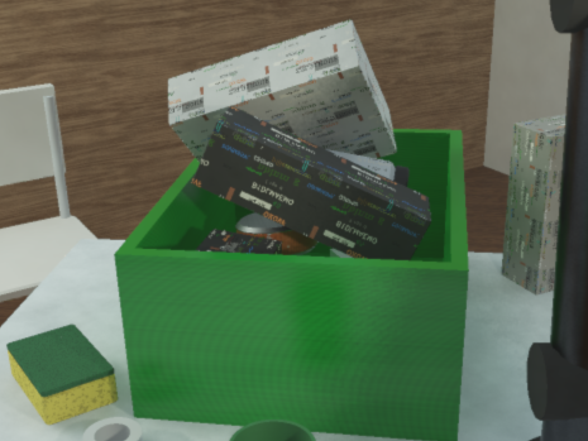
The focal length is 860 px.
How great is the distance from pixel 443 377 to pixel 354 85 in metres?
0.302

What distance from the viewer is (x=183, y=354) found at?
768 millimetres

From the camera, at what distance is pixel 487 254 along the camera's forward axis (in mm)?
1126

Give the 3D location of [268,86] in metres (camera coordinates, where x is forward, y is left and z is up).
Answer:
(0.860, 0.025, 0.133)

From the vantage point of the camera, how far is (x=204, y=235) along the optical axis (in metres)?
0.981

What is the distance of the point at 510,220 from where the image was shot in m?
1.034

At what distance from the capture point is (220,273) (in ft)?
2.398

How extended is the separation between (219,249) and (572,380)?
1.178 ft

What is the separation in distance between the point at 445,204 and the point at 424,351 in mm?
387

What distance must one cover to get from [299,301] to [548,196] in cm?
38.2

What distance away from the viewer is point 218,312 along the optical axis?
0.746 m

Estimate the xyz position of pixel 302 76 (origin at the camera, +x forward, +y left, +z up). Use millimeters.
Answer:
(851, -9, 141)

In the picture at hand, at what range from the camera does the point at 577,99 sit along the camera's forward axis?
1.927 ft

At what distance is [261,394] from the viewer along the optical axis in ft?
2.531

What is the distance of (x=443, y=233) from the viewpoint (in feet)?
3.602

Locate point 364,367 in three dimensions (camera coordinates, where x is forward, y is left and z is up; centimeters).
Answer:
(74.3, -6.1, -12.7)
